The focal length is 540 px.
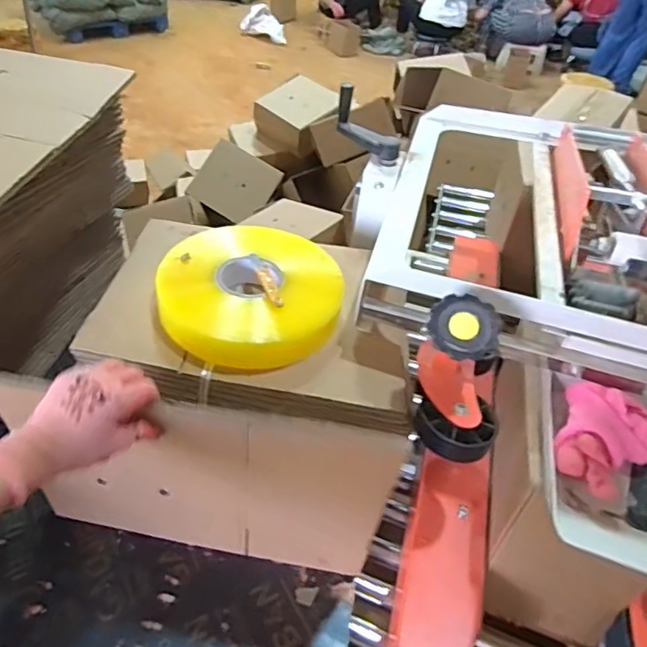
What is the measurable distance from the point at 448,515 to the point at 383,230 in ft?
1.19

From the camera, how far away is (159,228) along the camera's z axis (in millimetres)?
848

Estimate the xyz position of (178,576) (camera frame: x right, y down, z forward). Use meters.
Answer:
(-0.191, 0.314, 0.703)

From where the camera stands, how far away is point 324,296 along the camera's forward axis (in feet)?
2.33

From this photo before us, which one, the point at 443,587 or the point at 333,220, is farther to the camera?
the point at 333,220

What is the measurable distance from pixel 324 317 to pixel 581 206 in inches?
13.48

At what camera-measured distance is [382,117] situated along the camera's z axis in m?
1.74

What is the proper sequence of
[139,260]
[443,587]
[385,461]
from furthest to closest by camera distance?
[139,260]
[443,587]
[385,461]

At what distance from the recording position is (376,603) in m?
0.76

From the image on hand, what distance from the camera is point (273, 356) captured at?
684 mm

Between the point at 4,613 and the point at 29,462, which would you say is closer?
the point at 29,462

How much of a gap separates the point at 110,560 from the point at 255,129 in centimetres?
192.6

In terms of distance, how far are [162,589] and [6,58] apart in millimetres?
795

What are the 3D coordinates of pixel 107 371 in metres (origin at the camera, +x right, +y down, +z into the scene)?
(-0.200, 0.042, 0.476)

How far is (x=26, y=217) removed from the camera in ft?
2.19

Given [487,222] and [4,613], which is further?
[487,222]

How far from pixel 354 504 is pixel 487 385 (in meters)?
0.38

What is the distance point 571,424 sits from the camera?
59.4cm

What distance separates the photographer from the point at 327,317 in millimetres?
702

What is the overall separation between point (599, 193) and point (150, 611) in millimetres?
779

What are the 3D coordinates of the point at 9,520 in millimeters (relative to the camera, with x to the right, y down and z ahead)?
(-430, 267, 704)

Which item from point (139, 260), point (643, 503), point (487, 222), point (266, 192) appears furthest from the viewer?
point (266, 192)

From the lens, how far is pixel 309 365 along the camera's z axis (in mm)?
683
